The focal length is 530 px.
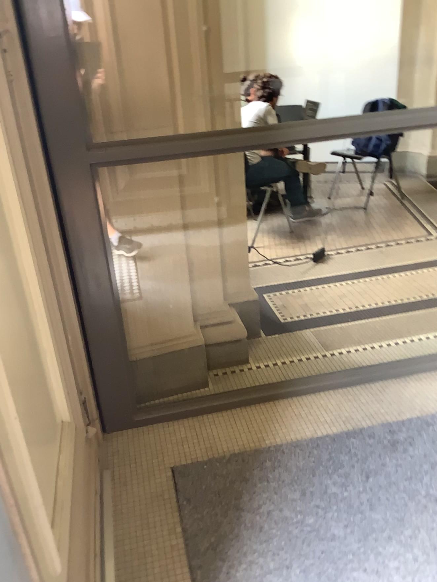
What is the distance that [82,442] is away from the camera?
1730 mm

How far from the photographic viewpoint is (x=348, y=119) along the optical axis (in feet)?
6.36

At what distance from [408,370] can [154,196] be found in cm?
141

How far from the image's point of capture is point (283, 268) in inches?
144

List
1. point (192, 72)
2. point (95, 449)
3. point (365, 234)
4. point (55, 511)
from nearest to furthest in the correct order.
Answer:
point (55, 511) → point (95, 449) → point (192, 72) → point (365, 234)

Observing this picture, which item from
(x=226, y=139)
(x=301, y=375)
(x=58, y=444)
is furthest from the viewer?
(x=301, y=375)

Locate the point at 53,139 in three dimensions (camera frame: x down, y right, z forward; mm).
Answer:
(-491, -536, 1702)

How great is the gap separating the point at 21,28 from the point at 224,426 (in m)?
1.63

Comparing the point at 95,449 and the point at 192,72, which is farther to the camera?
the point at 192,72

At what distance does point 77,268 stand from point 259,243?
232 centimetres

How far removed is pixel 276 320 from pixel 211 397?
747 millimetres

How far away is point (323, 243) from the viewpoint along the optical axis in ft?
13.2

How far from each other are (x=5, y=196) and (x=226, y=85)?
1.48 meters

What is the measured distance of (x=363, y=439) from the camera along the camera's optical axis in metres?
2.09

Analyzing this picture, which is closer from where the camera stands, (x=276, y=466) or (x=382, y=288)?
(x=276, y=466)

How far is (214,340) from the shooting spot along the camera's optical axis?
8.32 ft

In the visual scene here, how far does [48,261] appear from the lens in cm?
159

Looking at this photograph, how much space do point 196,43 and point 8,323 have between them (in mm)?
1573

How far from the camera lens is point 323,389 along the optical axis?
2.39 metres

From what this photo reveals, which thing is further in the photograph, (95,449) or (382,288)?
(382,288)

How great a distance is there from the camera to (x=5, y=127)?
1.23 m

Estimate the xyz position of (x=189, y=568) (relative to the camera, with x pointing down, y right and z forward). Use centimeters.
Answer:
(85, -9, 162)

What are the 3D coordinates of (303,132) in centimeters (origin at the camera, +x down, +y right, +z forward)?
(-56, 30, 185)
